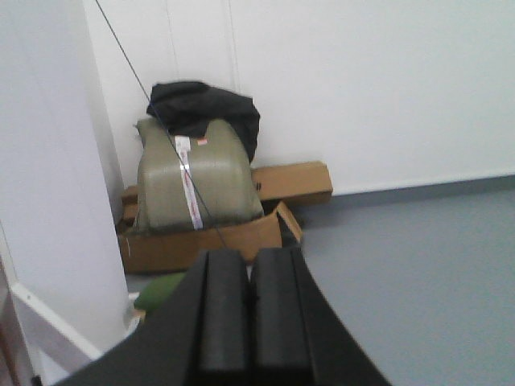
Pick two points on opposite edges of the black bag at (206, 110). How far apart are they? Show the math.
Physical size ≈ 29.2 cm
Edges: (197, 138), (215, 87)
Size in the image = √((215 − 197)² + (138 − 87)²) = 54 px
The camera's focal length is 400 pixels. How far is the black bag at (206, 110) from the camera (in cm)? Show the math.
Distance = focal length × physical size / size in the image = 400 × 29.2 / 54 = 216.3 cm
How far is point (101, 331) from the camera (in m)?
1.366
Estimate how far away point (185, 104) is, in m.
2.079
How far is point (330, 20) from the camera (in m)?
2.224
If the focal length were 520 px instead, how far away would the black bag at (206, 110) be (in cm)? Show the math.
Distance = focal length × physical size / size in the image = 520 × 29.2 / 54 = 281.2 cm
